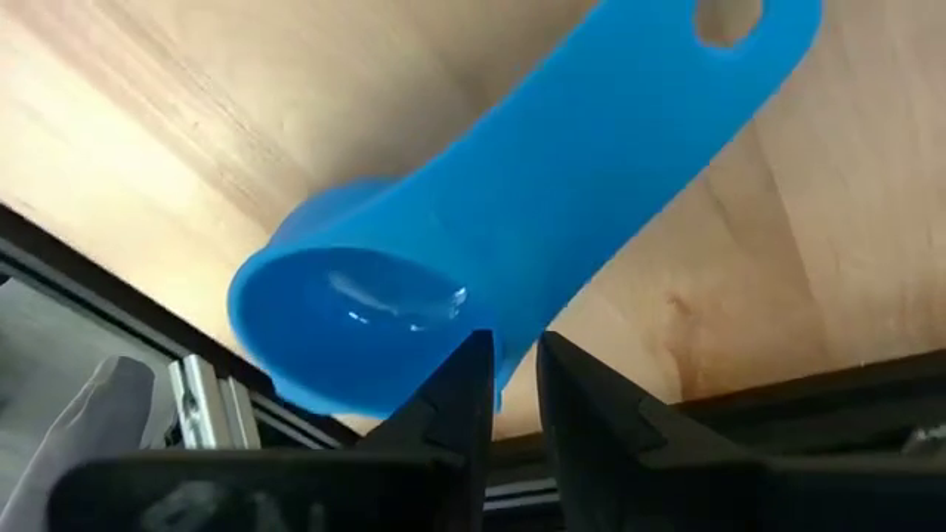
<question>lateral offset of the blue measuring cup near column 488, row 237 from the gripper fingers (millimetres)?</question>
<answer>left by 7 millimeters</answer>
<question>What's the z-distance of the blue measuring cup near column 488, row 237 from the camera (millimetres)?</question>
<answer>~95 millimeters</answer>
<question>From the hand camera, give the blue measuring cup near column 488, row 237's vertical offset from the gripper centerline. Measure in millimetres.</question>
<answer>up by 27 millimeters</answer>
